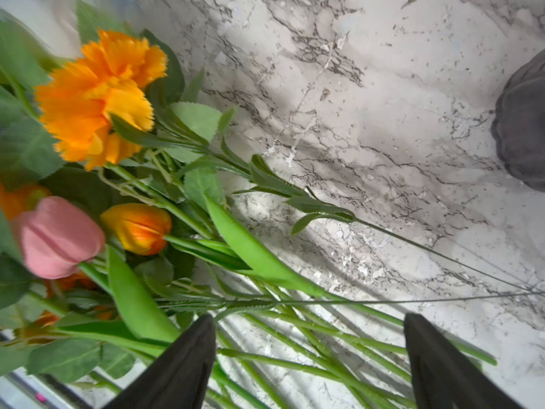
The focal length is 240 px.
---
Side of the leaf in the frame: left.
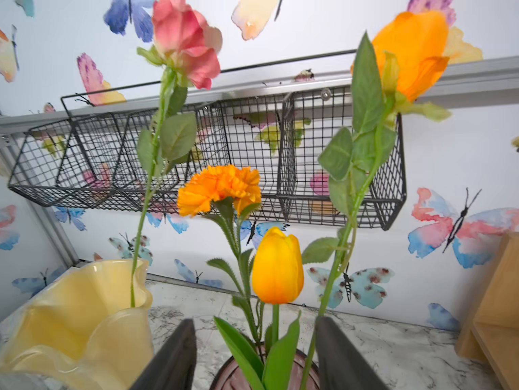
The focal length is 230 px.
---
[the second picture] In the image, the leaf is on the right.
